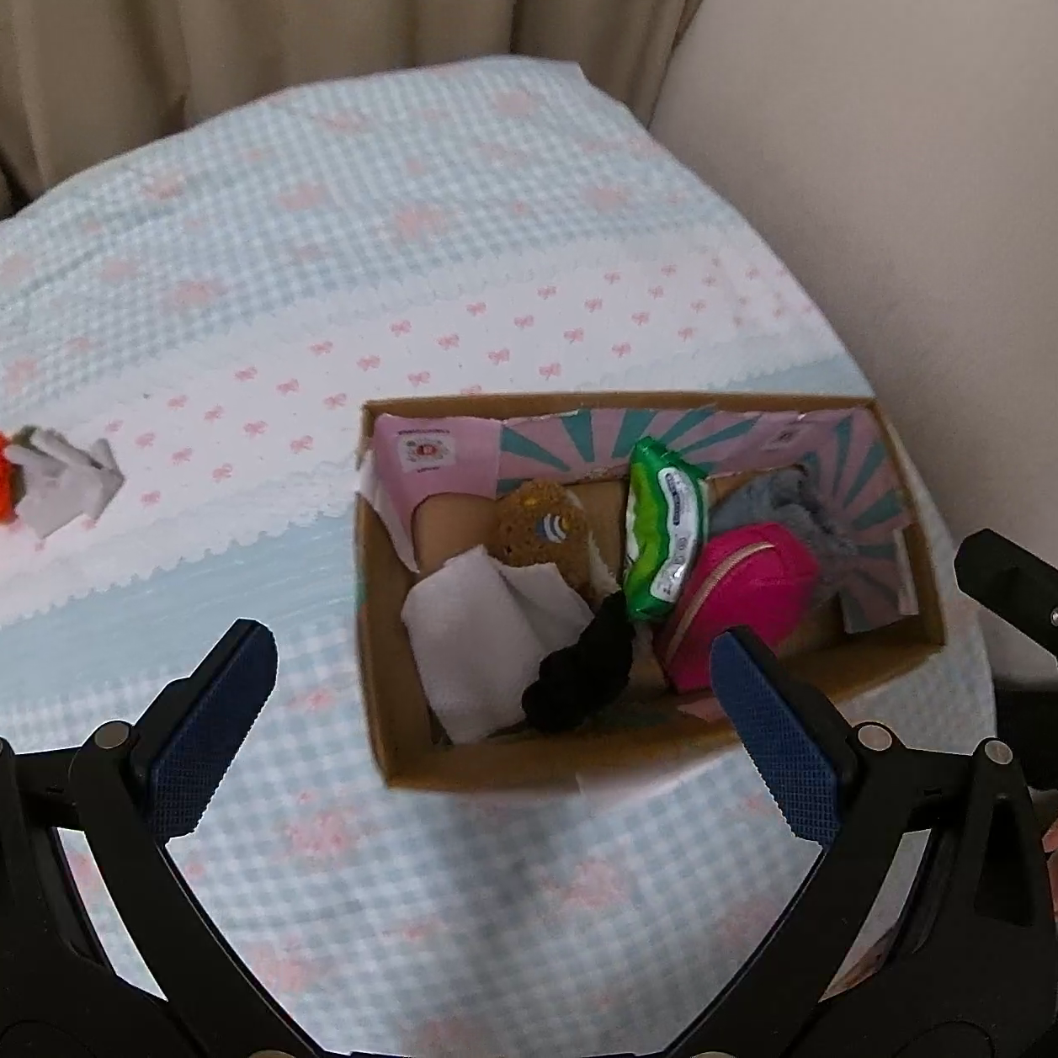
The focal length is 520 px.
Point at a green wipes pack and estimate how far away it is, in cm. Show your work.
Location: (664, 519)
Endpoints: (662, 623), (671, 450)
Size in the image = √((671 - 662)² + (623 - 450)²) = 173 px
Actual size ≈ 9.5 cm
Depth = focal length × actual size / size in the image = 520 × 9.5 / 173 = 28.6 cm
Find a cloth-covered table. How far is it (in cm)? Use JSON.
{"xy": [327, 300], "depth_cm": 41.9}
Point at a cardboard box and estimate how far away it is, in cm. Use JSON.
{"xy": [403, 755], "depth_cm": 21.8}
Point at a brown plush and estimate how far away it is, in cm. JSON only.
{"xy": [546, 528], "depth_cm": 30.2}
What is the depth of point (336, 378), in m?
0.391
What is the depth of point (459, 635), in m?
0.295
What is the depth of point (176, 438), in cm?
36.2
